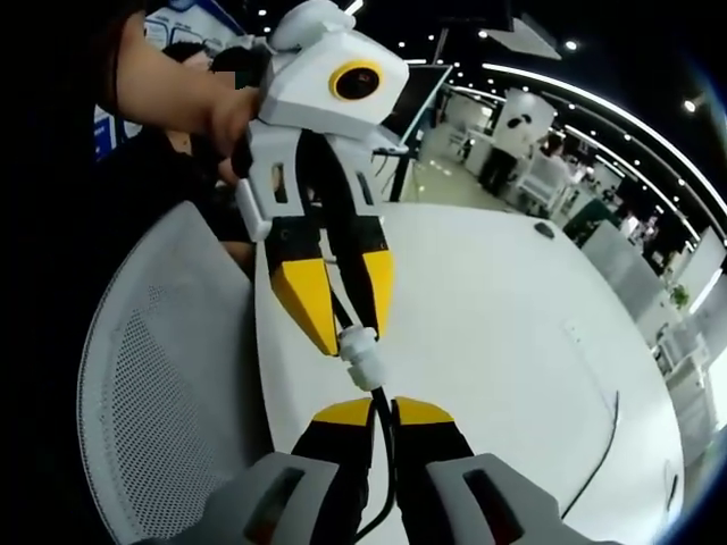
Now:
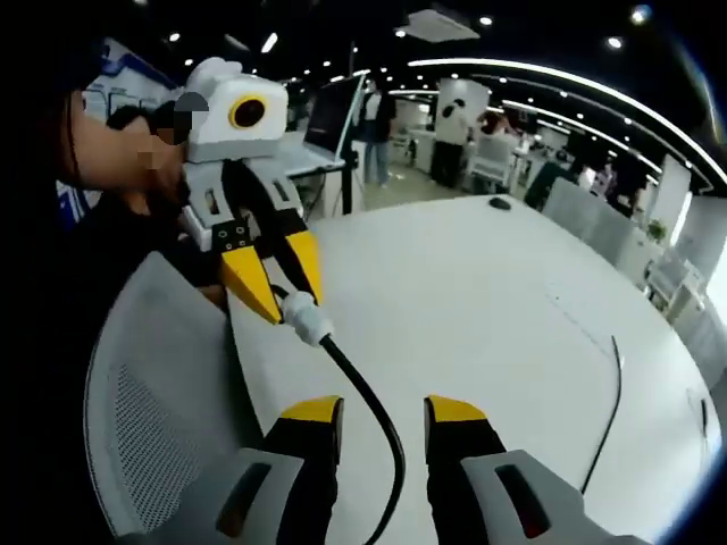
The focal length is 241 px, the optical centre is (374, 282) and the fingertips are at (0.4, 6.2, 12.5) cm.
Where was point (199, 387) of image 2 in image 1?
[208, 359]
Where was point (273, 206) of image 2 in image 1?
[353, 208]
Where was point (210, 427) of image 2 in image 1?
[213, 403]
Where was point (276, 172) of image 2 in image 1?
[363, 162]
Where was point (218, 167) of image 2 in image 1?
[294, 136]
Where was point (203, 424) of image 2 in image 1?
[208, 396]
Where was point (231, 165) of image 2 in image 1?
[310, 137]
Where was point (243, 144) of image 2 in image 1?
[334, 118]
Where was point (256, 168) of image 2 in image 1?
[340, 150]
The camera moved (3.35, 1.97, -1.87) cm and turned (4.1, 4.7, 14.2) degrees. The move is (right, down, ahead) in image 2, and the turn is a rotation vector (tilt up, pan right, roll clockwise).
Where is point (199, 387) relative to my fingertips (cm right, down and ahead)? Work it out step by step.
Match in image 1: (208, 359)
Lens distortion: too large to triangulate
Depth by eye: about 21.0 cm
Right of the camera: about -20.9 cm
Down from the camera: about 12.6 cm
Offset = (right, down, depth) - fingertips = (-20.9, 12.6, 21.0) - (0.4, 6.2, 12.5) = (-21.3, 6.4, 8.5) cm
Between the fingers? no
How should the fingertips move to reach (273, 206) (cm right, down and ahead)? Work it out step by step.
Match in image 1: (353, 208)
Lens distortion: too large to triangulate
Depth by eye: about 15.6 cm
Right of the camera: about -7.3 cm
Down from the camera: about -5.5 cm
Offset = (right, down, depth) - fingertips = (-7.3, -5.5, 15.6) - (0.4, 6.2, 12.5) = (-7.7, -11.7, 3.1) cm
Between the fingers? no
